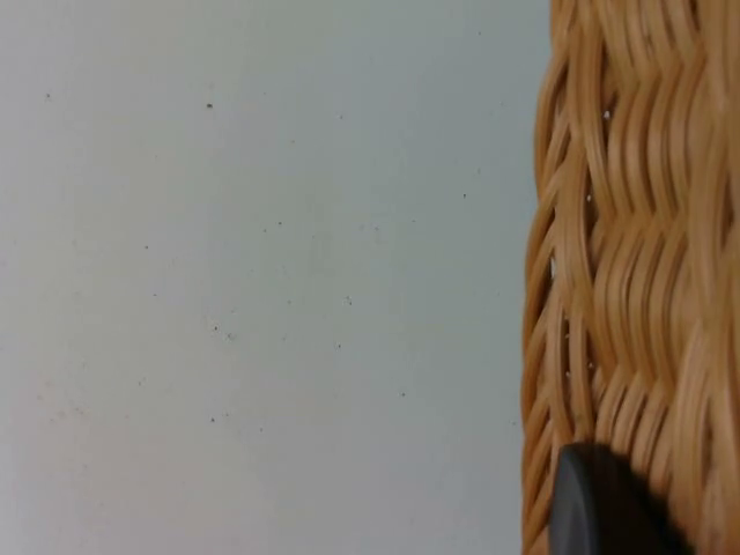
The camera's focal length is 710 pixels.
At what distance from the camera does the bare table near (256, 279) appear? (in centimeters) Number only.
25
The spot at (81, 167) and the bare table near (256, 279): distance? (in centimeters) Number only.
7
Which lies at a shorter distance from the camera: the spot at (5, 419) or the spot at (465, 72)?
spot at (5, 419)
Estimate the distance between the camera and the spot at (139, 526). (in centimeters) Number only.
24
The spot at (5, 419) to the spot at (575, 526), how far? (in centimeters) Number only.
19
